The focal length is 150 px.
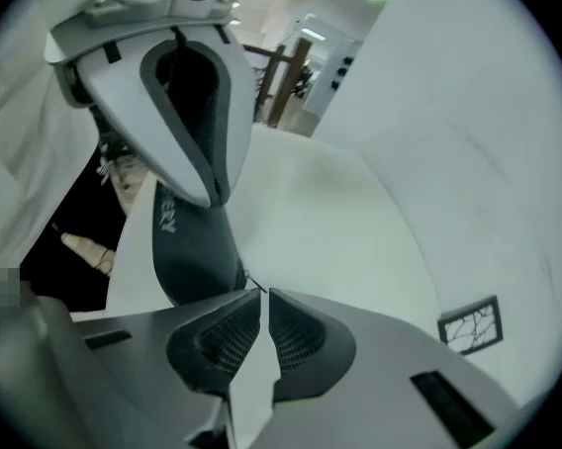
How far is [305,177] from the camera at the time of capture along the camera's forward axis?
1.011ft

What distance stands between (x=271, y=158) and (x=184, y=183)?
0.923 ft

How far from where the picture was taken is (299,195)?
0.898ft

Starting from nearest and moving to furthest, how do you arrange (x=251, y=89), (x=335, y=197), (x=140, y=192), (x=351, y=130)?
(x=251, y=89), (x=140, y=192), (x=335, y=197), (x=351, y=130)

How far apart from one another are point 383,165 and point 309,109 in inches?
126.48

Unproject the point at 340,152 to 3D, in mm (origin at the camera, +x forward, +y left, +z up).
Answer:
(448, -201, 233)

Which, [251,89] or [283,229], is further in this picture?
[283,229]

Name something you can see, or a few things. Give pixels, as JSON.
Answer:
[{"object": "case", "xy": [188, 254]}]

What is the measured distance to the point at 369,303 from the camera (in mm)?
203

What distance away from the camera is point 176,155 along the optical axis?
1.96 inches

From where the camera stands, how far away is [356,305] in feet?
0.64

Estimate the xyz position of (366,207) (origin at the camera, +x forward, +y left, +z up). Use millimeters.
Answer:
(331, -204, 39)

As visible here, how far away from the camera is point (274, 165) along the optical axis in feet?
0.98

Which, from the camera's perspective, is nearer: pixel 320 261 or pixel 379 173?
pixel 320 261

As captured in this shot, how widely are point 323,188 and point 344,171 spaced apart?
0.437 feet

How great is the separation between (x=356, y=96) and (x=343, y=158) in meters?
0.37

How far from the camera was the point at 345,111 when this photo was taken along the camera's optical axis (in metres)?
0.55

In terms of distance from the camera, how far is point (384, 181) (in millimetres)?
433
